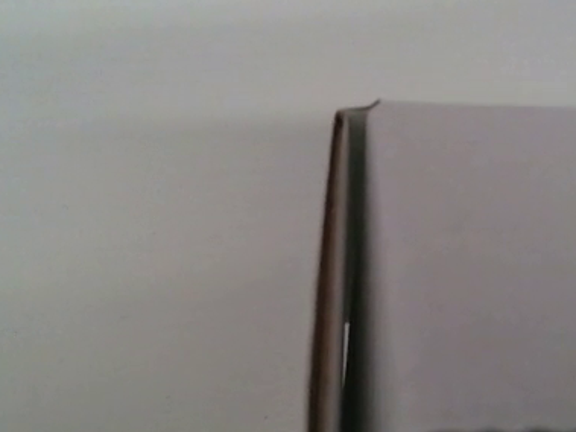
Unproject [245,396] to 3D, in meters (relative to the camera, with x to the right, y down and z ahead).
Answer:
(-0.011, 0.045, 0.150)

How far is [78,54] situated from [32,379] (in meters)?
0.097

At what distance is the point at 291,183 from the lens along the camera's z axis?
0.174 meters

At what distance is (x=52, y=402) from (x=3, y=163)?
68 millimetres

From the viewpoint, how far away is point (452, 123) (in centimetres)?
18.5

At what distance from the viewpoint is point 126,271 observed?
0.530ft

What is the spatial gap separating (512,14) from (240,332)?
14.2cm

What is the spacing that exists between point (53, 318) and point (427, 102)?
4.90 inches

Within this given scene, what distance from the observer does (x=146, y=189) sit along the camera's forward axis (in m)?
0.171

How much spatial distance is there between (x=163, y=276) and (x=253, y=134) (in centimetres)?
4.9

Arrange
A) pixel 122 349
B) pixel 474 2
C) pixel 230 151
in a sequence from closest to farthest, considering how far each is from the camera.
pixel 122 349
pixel 230 151
pixel 474 2

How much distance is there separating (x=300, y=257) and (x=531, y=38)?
0.367 feet

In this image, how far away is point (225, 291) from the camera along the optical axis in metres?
0.160

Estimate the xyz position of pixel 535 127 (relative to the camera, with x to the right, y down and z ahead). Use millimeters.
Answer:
(80, -29, 187)

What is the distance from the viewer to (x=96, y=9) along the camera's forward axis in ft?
0.641

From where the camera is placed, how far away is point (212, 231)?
167 millimetres

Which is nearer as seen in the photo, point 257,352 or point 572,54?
point 257,352

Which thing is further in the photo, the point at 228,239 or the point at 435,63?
the point at 435,63

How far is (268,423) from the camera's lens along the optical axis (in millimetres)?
147

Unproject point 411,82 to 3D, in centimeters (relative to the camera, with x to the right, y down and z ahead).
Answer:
(3.9, -4.2, 18.9)

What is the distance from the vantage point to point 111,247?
0.539 ft

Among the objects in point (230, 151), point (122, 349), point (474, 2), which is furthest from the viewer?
point (474, 2)
